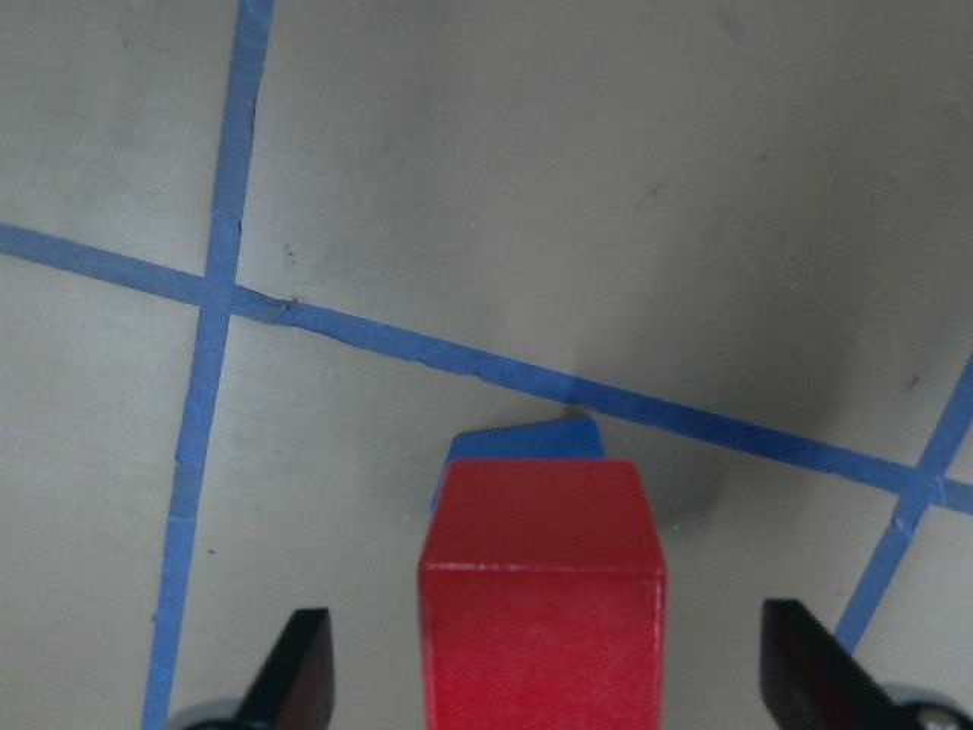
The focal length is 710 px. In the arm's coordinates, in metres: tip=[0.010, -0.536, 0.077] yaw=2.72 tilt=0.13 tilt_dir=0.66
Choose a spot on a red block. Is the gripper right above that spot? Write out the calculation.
Red block: at (541, 569)
Where the gripper would land: (541, 619)
Gap right in the picture: about 0.000 m
Gap up in the picture: about 0.024 m
Picture right, in the arm's axes = (cos(yaw), sin(yaw)) = (cos(2.72), sin(2.72)) = (-0.912, 0.409)
Picture up, in the arm's axes = (-sin(yaw), cos(yaw)) = (-0.409, -0.912)
Move = gap right * picture right + gap up * picture up = 0.000 * (-0.912, 0.409) + 0.024 * (-0.409, -0.912) = (-0.010, -0.022) m
New position = tip + move = (0.010, -0.536) + (-0.010, -0.022) = (0.000, -0.558) m
Distance to move = sqrt((-0.010)^2 + (-0.022)^2) = 0.024 m
Lined up (within 0.02 m)? 0.024 >= 0.02, so no
